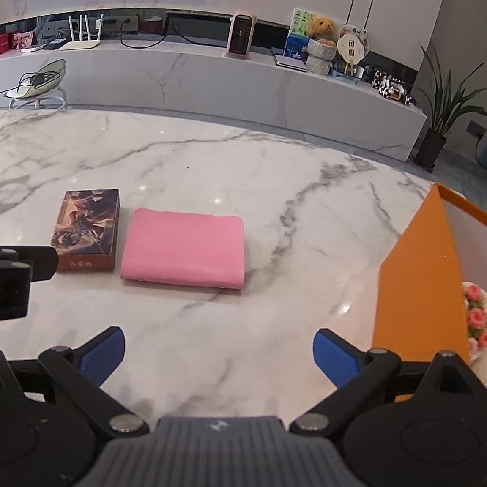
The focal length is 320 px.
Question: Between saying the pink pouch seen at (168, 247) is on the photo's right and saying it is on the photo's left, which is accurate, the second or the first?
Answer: the second

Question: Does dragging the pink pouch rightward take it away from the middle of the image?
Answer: no

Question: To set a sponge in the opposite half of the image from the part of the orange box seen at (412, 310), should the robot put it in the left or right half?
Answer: left

